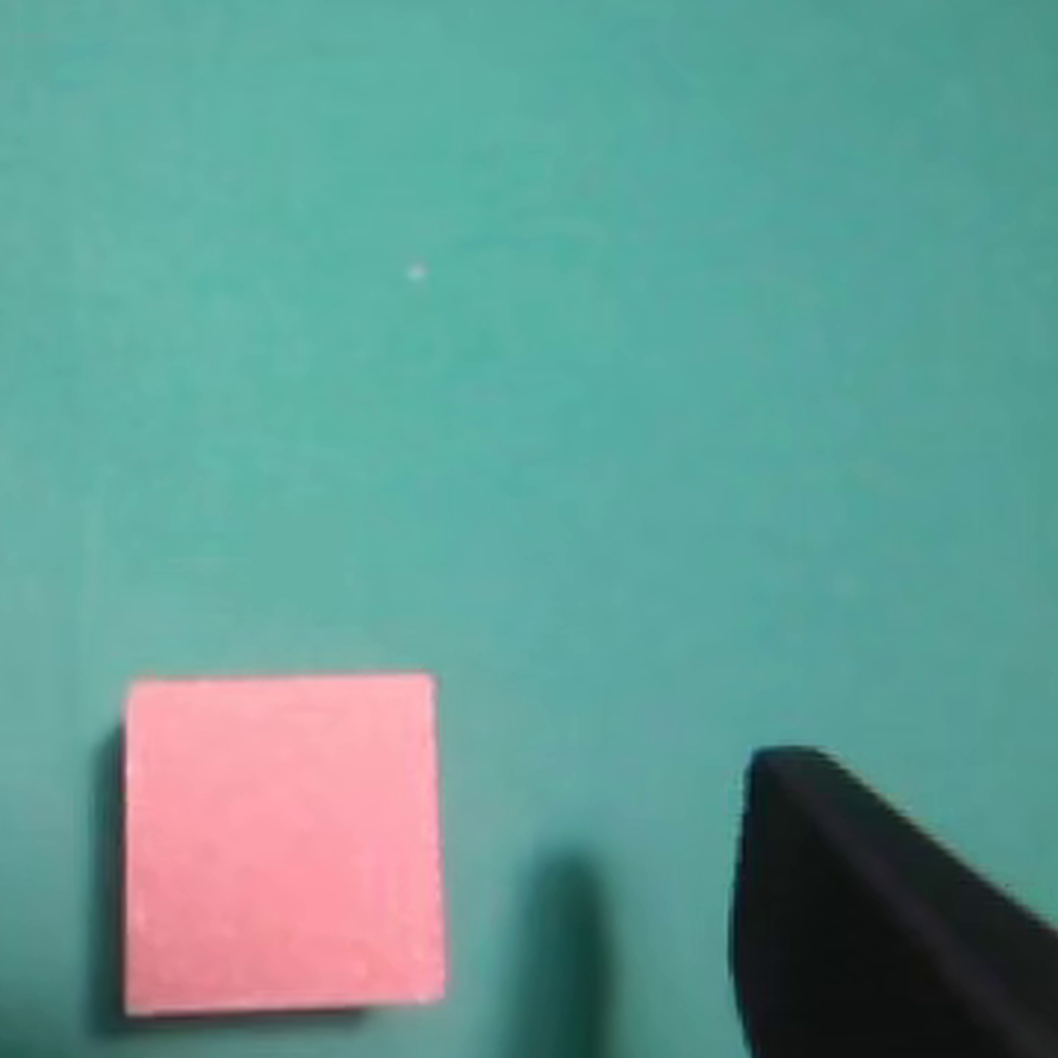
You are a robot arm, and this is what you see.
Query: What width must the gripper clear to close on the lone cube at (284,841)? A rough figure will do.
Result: 3 cm
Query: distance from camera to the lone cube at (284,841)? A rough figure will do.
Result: 14 cm
